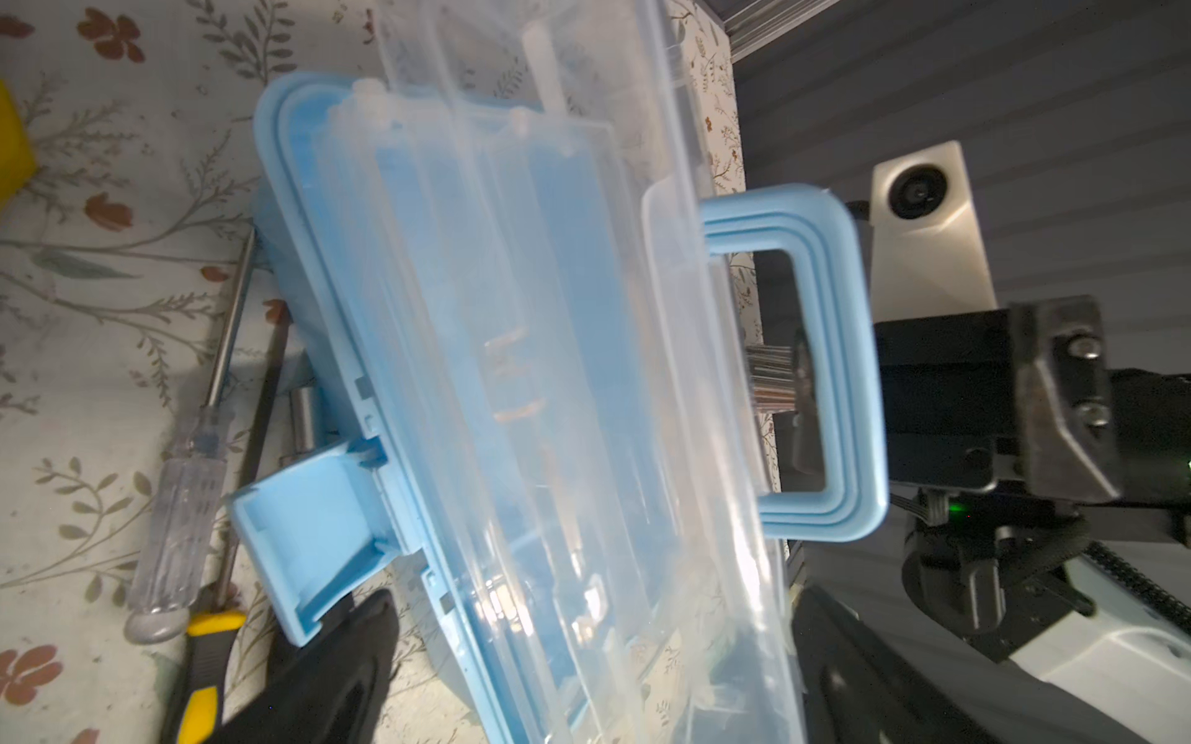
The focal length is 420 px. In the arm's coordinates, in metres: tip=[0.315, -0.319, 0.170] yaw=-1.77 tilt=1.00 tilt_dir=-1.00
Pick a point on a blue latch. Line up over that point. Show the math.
Blue latch: pixel (309, 527)
Spot straight below the gripper: (396, 545)
Error right in the image ≈ -0.027 m
Error up in the image ≈ 0.009 m
Image right, in the arm's axes = (cos(yaw), sin(yaw)) = (cos(-1.77), sin(-1.77)) = (-0.198, -0.980)
Image up, in the arm's axes = (-sin(yaw), cos(yaw)) = (0.980, -0.198)
Move = error right · image right + error up · image up = -0.027 · (-0.198, -0.980) + 0.009 · (0.980, -0.198) = (0.014, 0.025) m
Target = tip + move = (0.315, -0.319) + (0.014, 0.025) = (0.329, -0.294) m
Distance to move = √(0.014² + 0.025²) = 0.029 m
Lined up before moving (within 0.02 m)? 0.029 ≥ 0.02, so no
